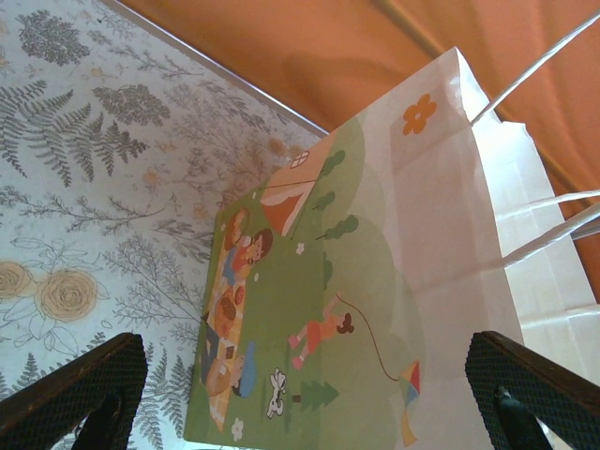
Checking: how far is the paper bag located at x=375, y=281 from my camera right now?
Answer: 0.196m
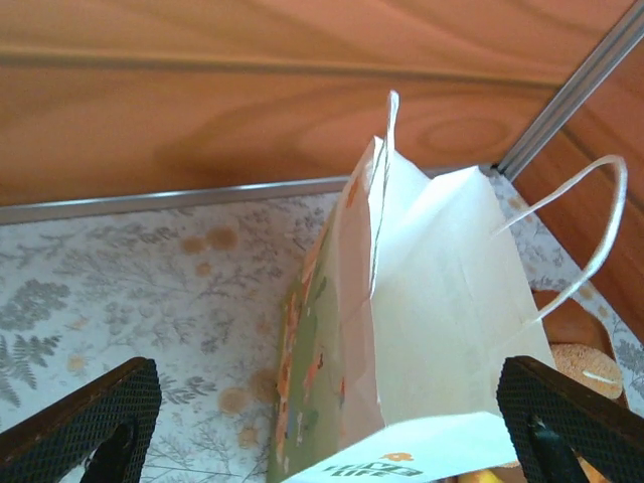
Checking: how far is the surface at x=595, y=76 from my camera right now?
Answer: 0.678m
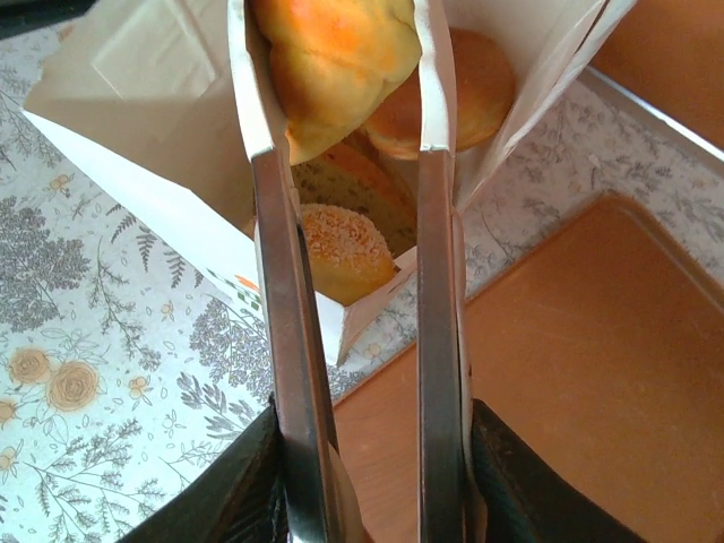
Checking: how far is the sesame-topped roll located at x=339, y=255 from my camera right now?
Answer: 0.161m
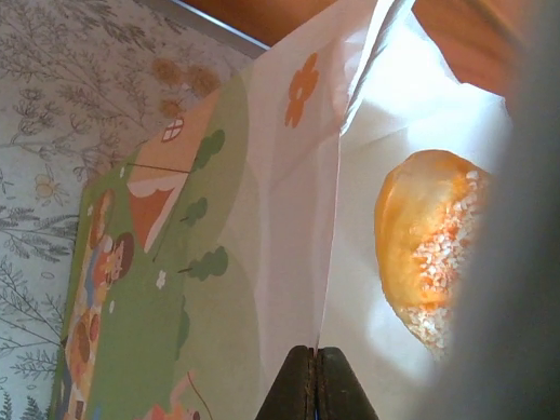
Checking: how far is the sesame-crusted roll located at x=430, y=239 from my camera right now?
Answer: 0.127m
